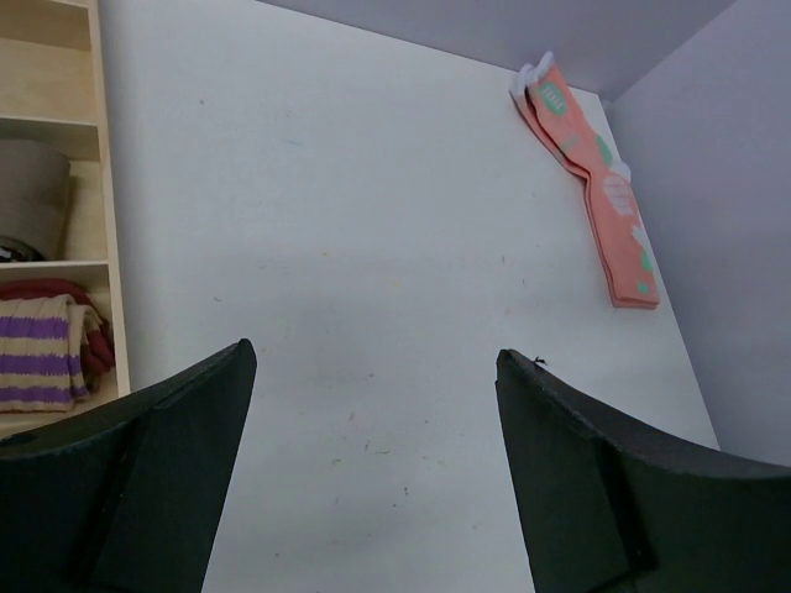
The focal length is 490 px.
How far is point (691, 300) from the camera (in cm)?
69.1
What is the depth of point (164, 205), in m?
0.400
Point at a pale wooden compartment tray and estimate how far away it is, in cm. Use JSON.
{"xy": [53, 105], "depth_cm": 38.3}
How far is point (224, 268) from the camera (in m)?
0.406
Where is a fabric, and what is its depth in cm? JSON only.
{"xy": [541, 95], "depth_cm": 66.2}
